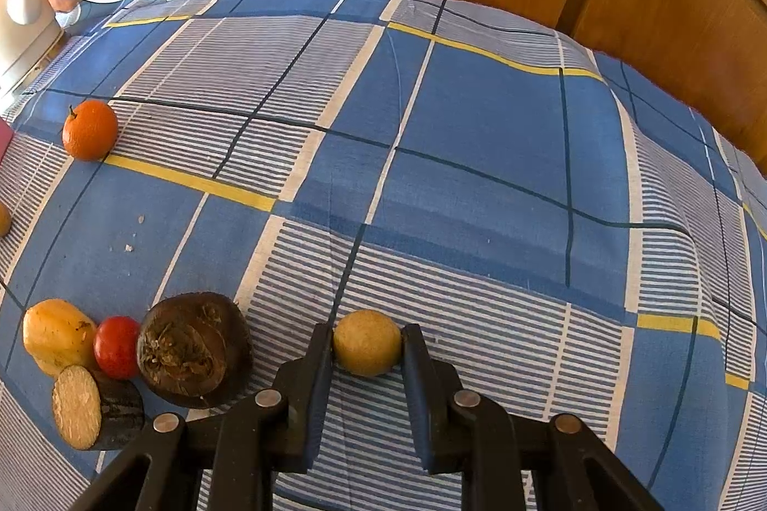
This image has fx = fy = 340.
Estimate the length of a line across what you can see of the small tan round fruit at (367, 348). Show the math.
Physical size ≈ 2.4 cm
Edges: (367, 309), (367, 377)
Size in the image = 377 − 309 = 68 px
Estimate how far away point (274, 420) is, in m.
0.072
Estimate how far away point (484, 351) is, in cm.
12.2
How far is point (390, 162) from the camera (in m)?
0.156
